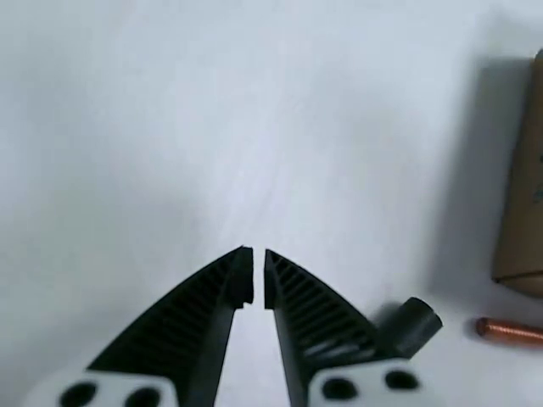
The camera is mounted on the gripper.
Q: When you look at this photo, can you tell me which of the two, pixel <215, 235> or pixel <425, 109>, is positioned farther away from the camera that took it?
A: pixel <425, 109>
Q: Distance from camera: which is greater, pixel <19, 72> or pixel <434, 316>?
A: pixel <19, 72>
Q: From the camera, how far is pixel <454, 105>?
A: approx. 22.5 cm
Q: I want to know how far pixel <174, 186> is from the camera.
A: approx. 19.2 cm
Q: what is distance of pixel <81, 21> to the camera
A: approx. 22.2 cm
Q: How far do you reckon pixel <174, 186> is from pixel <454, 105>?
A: approx. 16.7 cm
